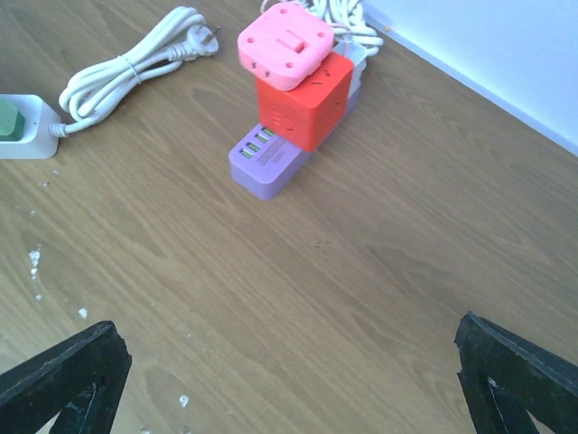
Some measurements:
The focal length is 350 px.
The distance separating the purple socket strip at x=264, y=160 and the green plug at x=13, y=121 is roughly 21.7 cm.
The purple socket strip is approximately 5.5 cm in width.
